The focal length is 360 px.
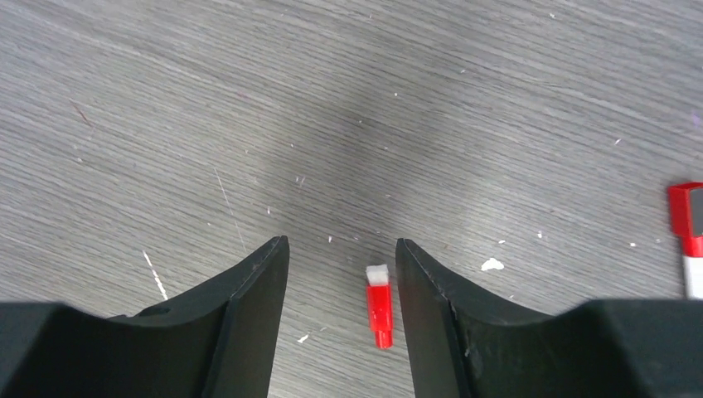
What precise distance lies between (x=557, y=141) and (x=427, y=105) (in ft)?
0.21

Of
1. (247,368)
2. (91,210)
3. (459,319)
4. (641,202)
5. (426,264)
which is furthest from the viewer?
(91,210)

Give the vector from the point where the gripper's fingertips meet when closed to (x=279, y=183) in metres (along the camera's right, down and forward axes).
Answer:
(-0.031, -0.028, 0.032)

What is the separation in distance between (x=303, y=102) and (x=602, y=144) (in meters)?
0.14

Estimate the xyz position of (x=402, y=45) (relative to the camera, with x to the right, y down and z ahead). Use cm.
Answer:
(2.6, -7.4, 16.8)

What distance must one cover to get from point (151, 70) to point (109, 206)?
7.5 centimetres

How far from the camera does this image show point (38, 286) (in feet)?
0.66

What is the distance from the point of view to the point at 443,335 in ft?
0.24

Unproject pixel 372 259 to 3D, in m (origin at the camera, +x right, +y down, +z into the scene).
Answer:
(0.013, 0.028, 0.184)

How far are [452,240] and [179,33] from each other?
16.9cm

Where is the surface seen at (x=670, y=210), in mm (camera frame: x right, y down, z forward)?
(154, 3, 169)

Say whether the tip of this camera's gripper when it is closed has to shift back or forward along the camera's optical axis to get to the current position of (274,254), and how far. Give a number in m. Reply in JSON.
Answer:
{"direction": "back", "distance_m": 0.030}

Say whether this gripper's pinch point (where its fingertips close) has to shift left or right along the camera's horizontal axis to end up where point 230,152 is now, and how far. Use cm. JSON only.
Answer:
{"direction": "left", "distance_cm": 5.6}

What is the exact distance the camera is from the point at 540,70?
0.540 feet

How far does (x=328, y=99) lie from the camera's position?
174 millimetres

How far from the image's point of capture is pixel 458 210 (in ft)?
0.58

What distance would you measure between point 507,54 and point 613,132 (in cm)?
6.2

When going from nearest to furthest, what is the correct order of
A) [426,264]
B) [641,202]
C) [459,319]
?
[459,319] < [426,264] < [641,202]

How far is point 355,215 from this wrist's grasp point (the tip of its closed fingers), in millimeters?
35

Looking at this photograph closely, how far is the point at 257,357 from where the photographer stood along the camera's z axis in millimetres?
96

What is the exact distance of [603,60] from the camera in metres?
0.16

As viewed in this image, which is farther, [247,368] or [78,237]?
[78,237]

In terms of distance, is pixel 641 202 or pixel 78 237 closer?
pixel 641 202

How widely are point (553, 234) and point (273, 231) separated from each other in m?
0.14

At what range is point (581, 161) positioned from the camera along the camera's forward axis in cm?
16.9

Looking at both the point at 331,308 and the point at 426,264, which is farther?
the point at 331,308

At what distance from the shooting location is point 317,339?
19.2 centimetres
